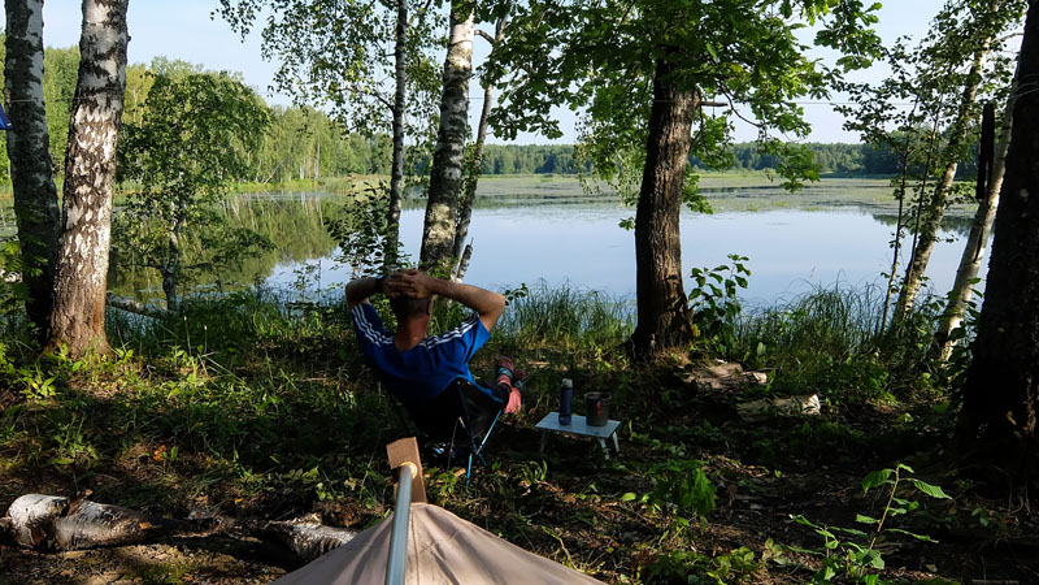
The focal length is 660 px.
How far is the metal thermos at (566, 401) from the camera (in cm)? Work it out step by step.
Opposite edges: (567, 378), (565, 425)
Actual size across the view: about 30.7 cm
Apparent size = sqrt((567 - 565)^2 + (425 - 378)^2) = 47 px
Depth = focal length * actual size / apparent size = 660 * 30.7 / 47 = 431.1 cm
